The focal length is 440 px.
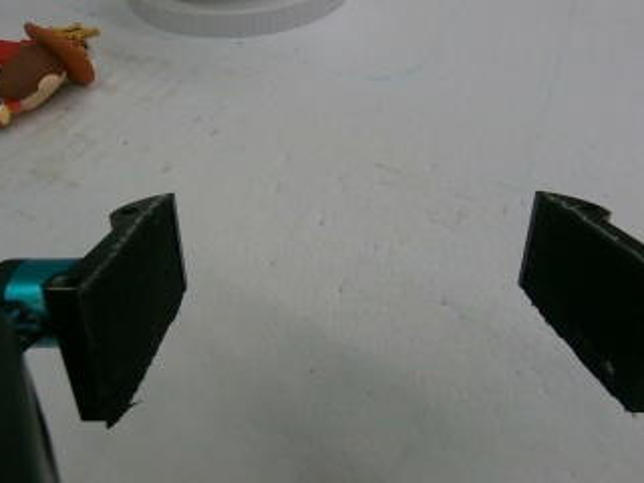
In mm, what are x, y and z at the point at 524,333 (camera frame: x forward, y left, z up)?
(152, -70, -32)

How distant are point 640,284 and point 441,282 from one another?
92 mm

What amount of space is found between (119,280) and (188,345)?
77mm

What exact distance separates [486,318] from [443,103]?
0.127 metres

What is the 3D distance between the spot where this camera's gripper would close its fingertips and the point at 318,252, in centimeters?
6.2

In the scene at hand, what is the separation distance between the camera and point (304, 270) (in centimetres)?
16.8

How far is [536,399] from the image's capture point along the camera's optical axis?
0.453 feet

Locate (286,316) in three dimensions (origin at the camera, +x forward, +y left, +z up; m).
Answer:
(0.156, 0.013, -0.027)

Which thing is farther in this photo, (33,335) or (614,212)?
(614,212)

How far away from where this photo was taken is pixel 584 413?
0.445 ft

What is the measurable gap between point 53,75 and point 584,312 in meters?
0.253

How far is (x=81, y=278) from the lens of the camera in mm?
70

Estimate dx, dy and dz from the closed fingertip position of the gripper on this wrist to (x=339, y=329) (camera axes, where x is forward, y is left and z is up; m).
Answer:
(0.041, 0.002, -0.024)

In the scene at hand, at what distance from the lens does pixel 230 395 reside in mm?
139

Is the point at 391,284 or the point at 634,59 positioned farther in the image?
the point at 634,59

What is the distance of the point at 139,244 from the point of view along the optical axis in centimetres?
8.7

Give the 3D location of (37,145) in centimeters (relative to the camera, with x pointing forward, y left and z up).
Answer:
(21.4, 14.1, 4.8)

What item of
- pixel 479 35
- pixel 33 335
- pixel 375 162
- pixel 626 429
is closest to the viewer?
pixel 33 335

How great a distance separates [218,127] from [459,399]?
167 mm

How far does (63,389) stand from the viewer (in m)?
0.140

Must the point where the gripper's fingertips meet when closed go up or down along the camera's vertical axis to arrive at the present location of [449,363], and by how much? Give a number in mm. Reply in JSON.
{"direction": "down", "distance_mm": 34}

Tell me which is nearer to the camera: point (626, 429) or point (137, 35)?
point (626, 429)

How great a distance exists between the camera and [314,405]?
0.137 meters

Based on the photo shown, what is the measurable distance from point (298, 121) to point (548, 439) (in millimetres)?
172

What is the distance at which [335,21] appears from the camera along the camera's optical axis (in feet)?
0.952

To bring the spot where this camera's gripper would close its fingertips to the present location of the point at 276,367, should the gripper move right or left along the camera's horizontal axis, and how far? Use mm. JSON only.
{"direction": "left", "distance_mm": 23}

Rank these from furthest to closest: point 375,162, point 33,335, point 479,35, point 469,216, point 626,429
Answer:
point 479,35
point 375,162
point 469,216
point 626,429
point 33,335
